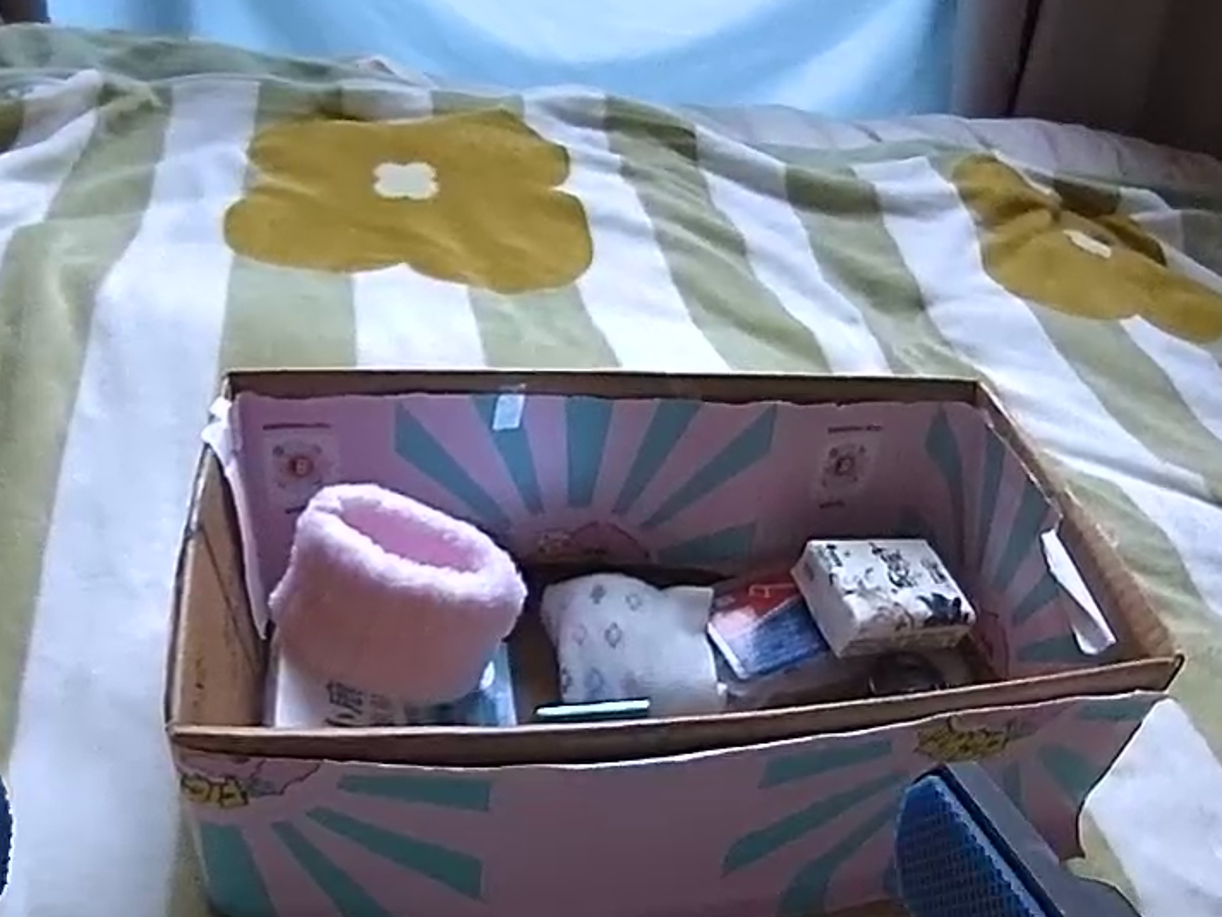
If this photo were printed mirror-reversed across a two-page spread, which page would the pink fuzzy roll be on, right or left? right
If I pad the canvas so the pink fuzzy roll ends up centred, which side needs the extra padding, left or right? left
